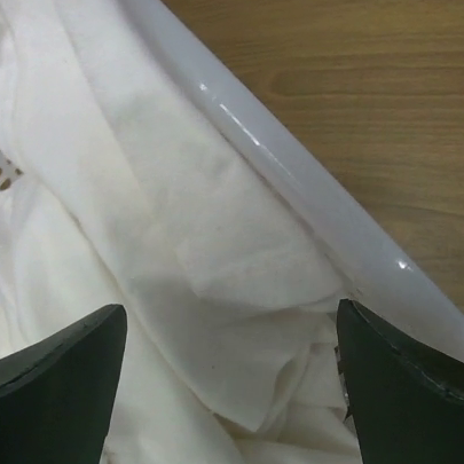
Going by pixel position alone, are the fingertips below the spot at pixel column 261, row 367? No
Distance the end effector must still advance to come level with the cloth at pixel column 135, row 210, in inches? Roughly 1.6 in
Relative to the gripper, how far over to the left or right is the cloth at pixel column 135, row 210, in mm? Left by 36 mm
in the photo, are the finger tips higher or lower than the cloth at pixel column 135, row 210 Lower
